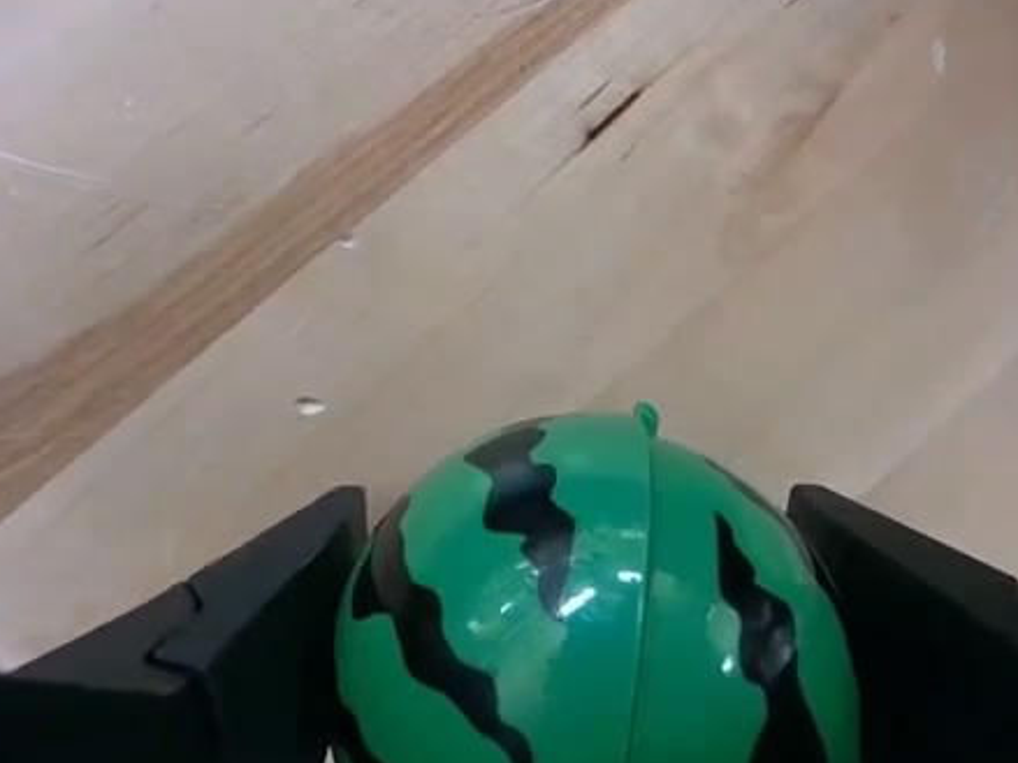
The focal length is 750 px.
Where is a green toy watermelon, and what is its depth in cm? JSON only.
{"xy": [594, 655], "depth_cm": 6.8}
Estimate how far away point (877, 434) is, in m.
0.128
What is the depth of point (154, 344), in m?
0.108
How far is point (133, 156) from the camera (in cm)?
10.5
